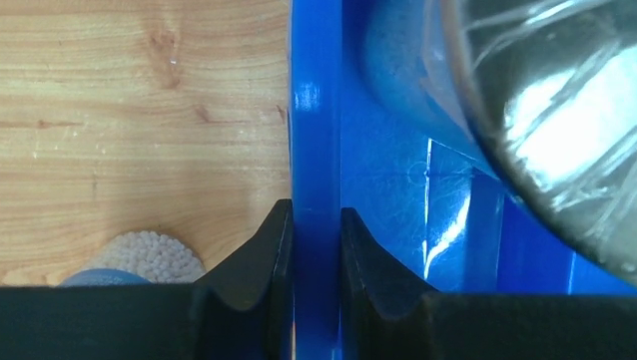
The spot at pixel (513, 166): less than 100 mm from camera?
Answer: yes
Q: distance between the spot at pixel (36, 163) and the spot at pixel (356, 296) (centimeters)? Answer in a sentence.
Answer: The spot at pixel (36, 163) and the spot at pixel (356, 296) are 19.4 cm apart.
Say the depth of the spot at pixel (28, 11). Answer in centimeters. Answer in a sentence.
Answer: The range from the camera to the spot at pixel (28, 11) is 18.5 cm.
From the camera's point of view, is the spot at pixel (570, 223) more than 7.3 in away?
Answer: no
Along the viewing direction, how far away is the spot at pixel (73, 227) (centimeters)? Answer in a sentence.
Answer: Looking through the camera, the spot at pixel (73, 227) is about 21.4 cm away.
